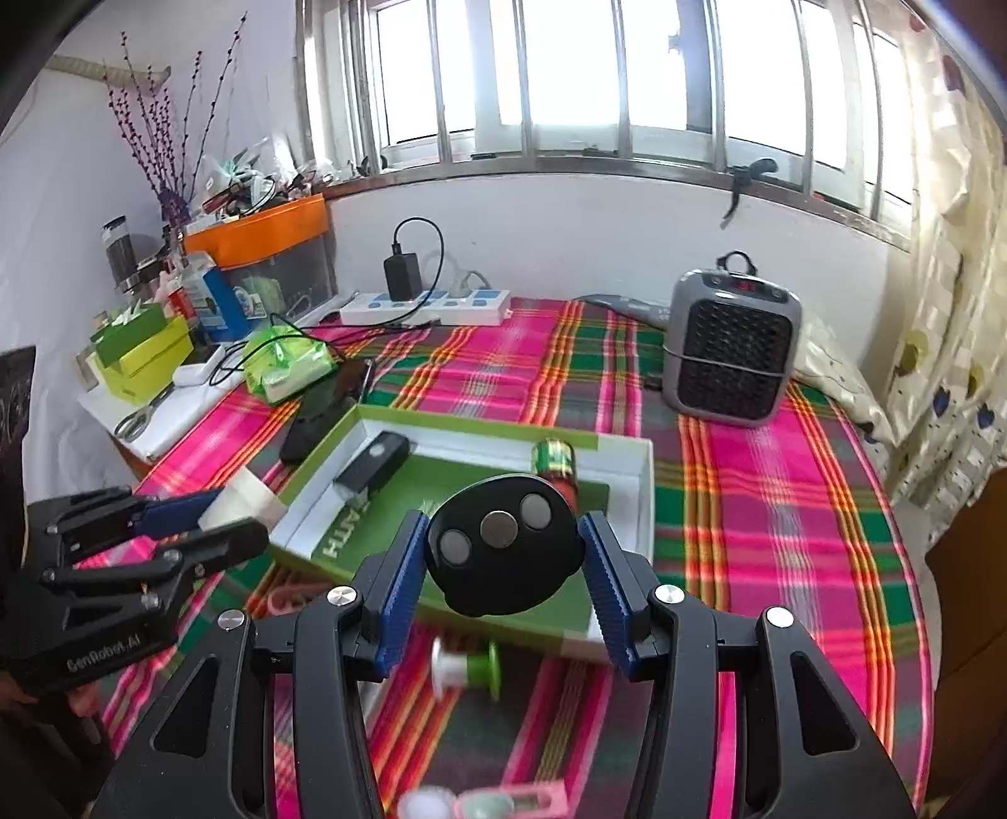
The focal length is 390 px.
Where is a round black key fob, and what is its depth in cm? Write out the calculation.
Location: (505, 544)
Edges: (434, 580), (571, 511)
Span in the image = √((571 - 434)² + (580 - 511)²) = 153 px
Real span ≈ 4.5 cm
Depth = focal length × real span / span in the image = 390 × 4.5 / 153 = 11.5 cm
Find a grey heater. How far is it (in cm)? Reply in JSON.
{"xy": [732, 334], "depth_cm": 25.9}
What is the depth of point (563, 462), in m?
0.247
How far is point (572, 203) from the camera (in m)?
0.478
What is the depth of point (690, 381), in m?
0.292
